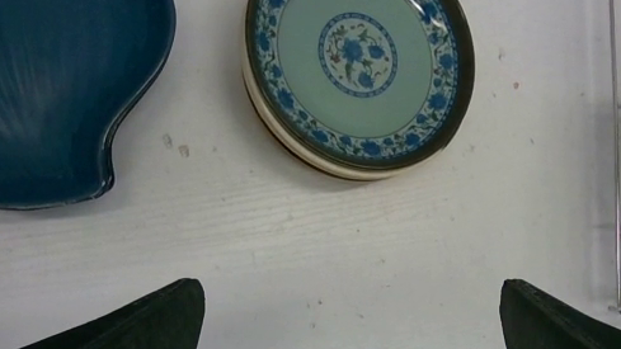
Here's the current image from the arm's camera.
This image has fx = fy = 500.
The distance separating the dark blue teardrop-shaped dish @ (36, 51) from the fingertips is 211mm.
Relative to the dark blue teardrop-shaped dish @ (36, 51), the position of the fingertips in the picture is lower.
